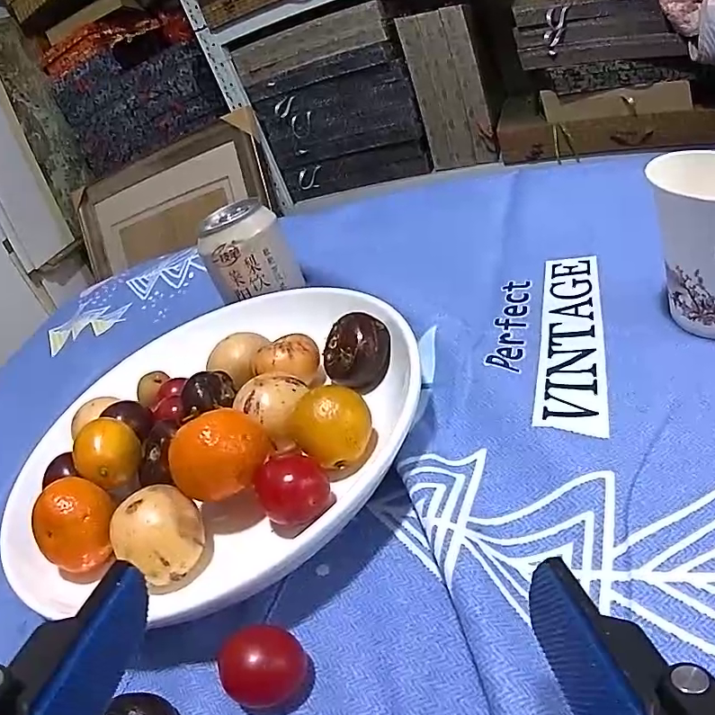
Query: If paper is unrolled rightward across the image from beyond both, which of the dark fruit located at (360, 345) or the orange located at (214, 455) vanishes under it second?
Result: The dark fruit
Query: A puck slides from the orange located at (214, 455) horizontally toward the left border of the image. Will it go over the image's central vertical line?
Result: No
